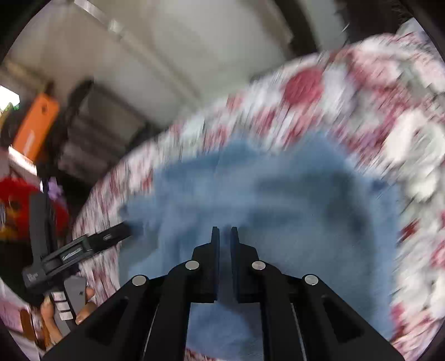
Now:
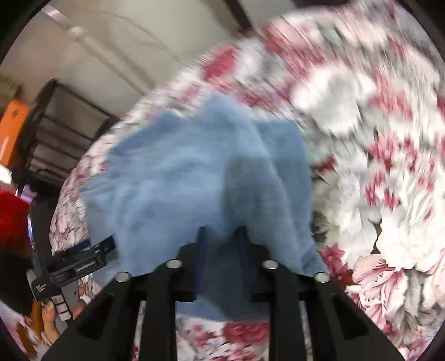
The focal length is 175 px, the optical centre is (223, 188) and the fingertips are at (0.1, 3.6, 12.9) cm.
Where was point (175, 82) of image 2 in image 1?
[242, 101]
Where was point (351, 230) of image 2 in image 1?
[414, 289]
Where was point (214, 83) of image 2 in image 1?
[297, 111]
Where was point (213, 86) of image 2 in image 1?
[294, 115]
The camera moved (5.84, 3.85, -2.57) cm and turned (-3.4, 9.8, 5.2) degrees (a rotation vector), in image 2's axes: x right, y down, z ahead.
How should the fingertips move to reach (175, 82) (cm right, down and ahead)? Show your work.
Same point in image 1: (242, 101)
Lens distortion: too large to triangulate
Depth ~ 24.5 cm
Right of the camera ~ -8.1 cm
Down from the camera ~ -17.7 cm
From the fingertips = (right, down, depth) - fingertips = (-8.1, -17.7, 24.5) - (0.1, 3.6, 12.9) = (-8.2, -21.3, 11.6) cm
Between the fingers? no
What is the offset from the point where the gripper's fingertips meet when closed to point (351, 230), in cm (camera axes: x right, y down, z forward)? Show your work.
Same point in image 1: (414, 289)
Lens distortion: too large to triangulate
Depth ~ 11.4 cm
Right of the camera ~ 10.7 cm
Down from the camera ~ 3.5 cm
From the fingertips = (right, down, depth) - fingertips = (10.7, 3.5, 11.4) - (0.1, 3.6, 12.9) = (10.6, -0.1, -1.5) cm
Between the fingers? no
